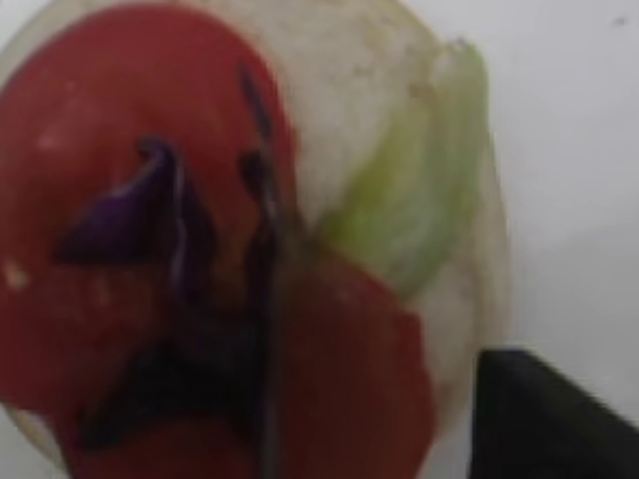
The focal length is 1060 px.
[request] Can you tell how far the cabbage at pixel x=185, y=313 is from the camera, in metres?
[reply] I'd estimate 0.155 metres.
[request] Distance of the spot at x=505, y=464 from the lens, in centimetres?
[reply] It's 11.3 centimetres away.
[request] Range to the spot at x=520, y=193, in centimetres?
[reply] Somewhere near 18.5 centimetres.
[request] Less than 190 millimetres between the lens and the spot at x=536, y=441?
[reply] Yes.
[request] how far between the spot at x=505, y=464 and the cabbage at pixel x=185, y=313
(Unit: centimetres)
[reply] About 5.8 centimetres, straight-line.
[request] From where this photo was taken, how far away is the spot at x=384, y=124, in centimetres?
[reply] The camera is 16.5 centimetres from the spot at x=384, y=124.
